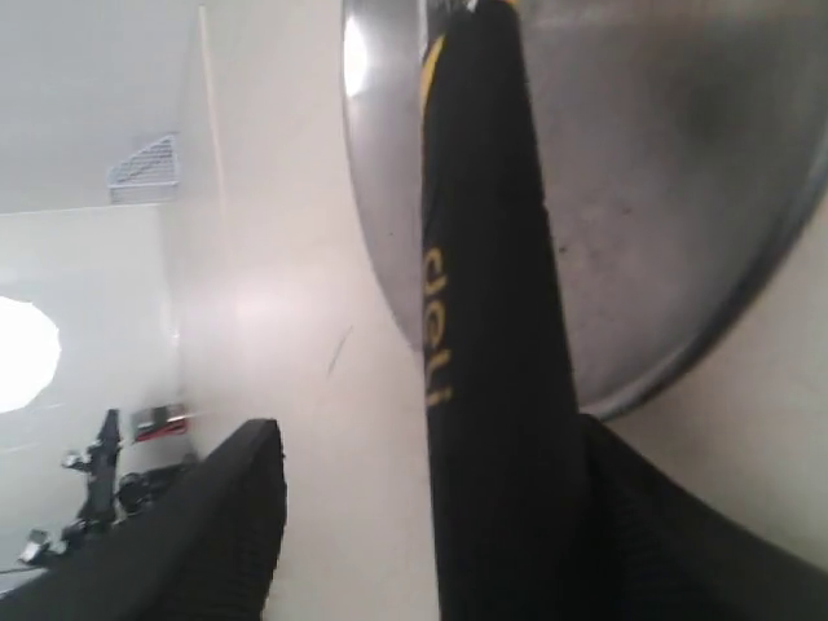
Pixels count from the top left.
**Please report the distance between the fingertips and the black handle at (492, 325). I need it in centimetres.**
roughly 4.3 centimetres

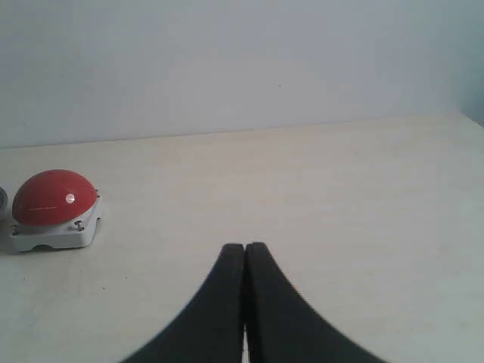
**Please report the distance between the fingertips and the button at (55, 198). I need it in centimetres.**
roughly 36.3 centimetres

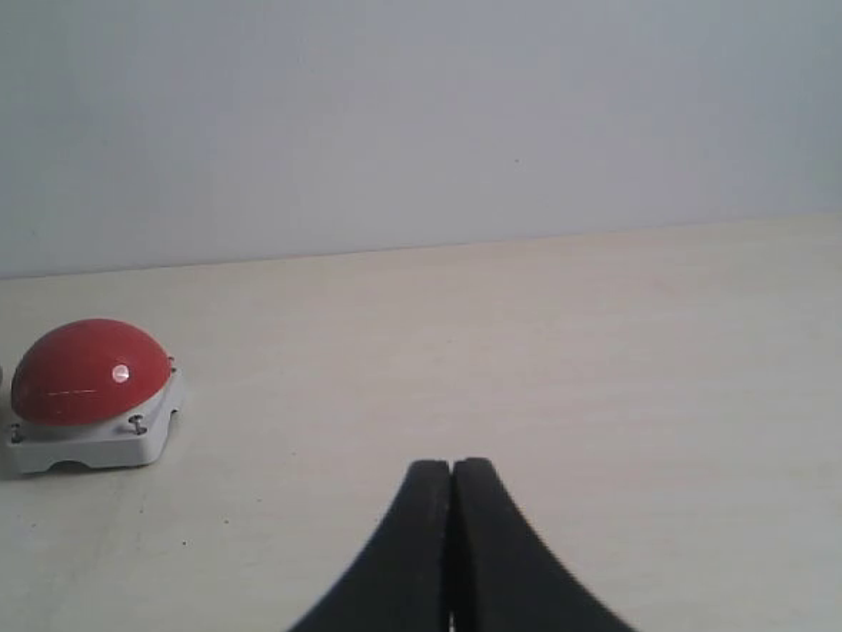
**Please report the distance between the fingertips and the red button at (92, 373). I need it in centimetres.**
roughly 36.3 centimetres

